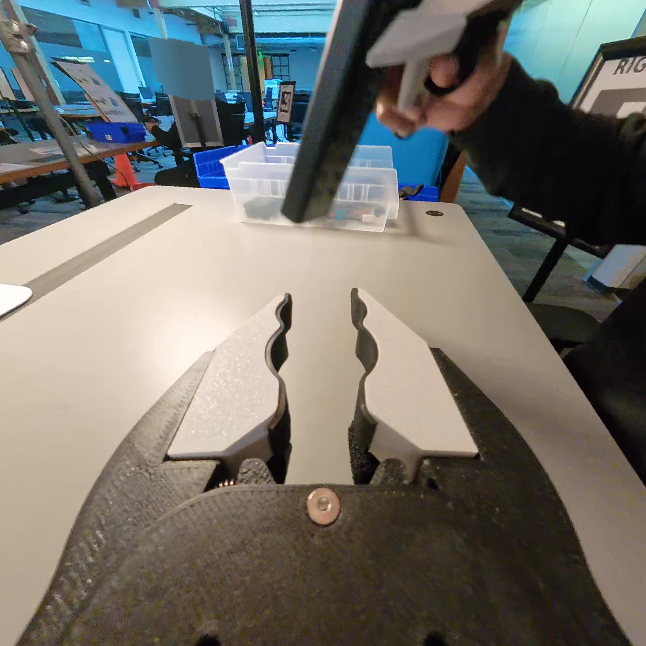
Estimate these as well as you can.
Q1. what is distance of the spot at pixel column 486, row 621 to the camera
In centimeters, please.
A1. 3.8

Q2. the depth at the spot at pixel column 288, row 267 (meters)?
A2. 0.384

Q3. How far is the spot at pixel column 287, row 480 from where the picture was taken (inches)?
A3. 6.9

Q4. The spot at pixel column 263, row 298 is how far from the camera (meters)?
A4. 0.326

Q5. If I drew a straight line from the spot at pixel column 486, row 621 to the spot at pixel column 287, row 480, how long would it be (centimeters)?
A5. 15.5

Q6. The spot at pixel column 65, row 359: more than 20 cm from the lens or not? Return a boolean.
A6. true

